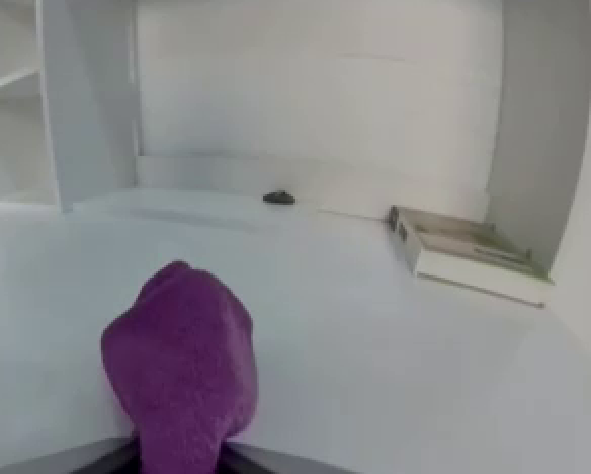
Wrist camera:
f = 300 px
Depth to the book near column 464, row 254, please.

Looks like 0.340 m.

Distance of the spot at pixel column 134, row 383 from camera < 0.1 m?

Yes

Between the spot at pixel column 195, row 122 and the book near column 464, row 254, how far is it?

Around 0.509 m, point to point.

